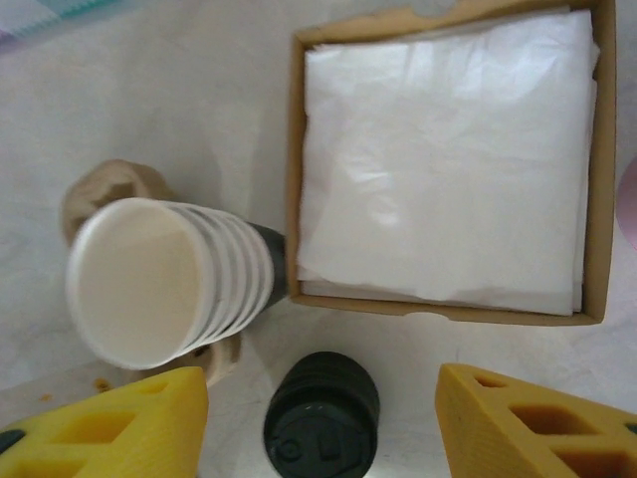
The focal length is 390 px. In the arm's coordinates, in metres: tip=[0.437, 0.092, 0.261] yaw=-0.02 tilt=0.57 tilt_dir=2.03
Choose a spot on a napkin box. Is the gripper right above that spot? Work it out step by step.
Napkin box: pixel (448, 149)
Spot straight below the gripper: (399, 296)
Offset right in the picture ~ 0.039 m
Offset up in the picture ~ 0.110 m
Picture right, in the arm's axes = (cos(yaw), sin(yaw)) = (cos(-0.02), sin(-0.02)) = (1.000, -0.020)
Picture up, in the arm's axes = (-sin(yaw), cos(yaw)) = (0.020, 1.000)
Move = offset right * picture right + offset up * picture up = 0.039 * (1.000, -0.020) + 0.110 * (0.020, 1.000) = (0.041, 0.109) m
New position = tip + move = (0.437, 0.092) + (0.041, 0.109) = (0.478, 0.201) m
Distance to move = sqrt(0.041**2 + 0.109**2) = 0.116 m
Lined up (within 0.02 m)? 0.116 >= 0.02, so no
